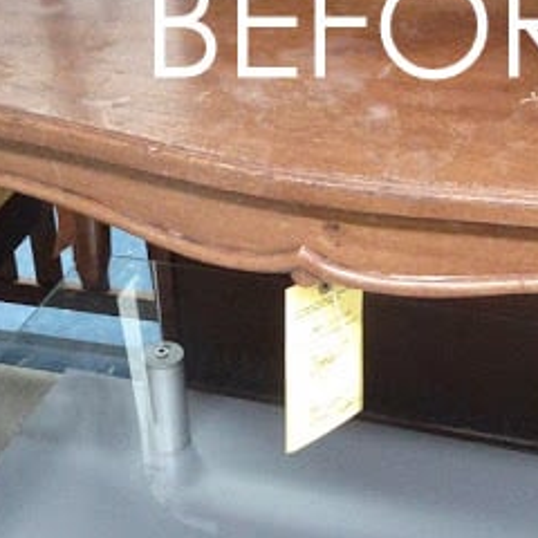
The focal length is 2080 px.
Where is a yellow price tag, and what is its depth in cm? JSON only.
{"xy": [321, 362], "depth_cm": 145.5}
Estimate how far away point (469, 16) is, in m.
1.430
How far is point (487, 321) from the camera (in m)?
1.820
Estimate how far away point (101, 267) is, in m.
1.878
